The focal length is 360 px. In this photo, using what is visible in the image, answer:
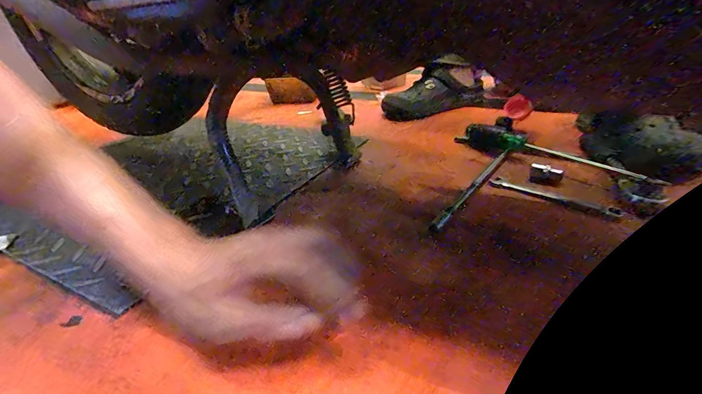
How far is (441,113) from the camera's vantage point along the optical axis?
788 millimetres

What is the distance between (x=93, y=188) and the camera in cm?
26.4

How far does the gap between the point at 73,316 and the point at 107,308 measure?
2.6 cm

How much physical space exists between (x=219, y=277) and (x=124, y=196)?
0.10m

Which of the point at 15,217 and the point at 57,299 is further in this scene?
the point at 15,217

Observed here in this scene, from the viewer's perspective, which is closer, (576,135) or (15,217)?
(15,217)

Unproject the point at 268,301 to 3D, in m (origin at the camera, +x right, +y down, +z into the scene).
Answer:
(-0.053, 0.068, 0.236)

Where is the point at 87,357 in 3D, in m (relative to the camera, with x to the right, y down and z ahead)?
(-0.208, 0.127, 0.288)

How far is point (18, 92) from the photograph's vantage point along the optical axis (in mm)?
262

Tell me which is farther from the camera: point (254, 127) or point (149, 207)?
point (254, 127)

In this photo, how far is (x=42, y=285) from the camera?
367 mm

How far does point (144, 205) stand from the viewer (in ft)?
0.91

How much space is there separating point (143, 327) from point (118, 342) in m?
0.02

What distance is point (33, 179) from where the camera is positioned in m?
0.26

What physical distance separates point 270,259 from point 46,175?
17.3cm

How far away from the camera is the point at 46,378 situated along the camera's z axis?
27.3cm

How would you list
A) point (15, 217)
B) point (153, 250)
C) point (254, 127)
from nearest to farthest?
point (153, 250)
point (15, 217)
point (254, 127)

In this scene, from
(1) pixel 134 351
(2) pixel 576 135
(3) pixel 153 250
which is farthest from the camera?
(2) pixel 576 135

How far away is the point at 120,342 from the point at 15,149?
0.17 metres

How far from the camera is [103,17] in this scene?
0.32 meters

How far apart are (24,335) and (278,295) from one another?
0.25 meters

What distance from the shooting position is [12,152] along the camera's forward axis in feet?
0.84

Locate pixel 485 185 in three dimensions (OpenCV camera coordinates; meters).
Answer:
(0.185, -0.016, 0.503)
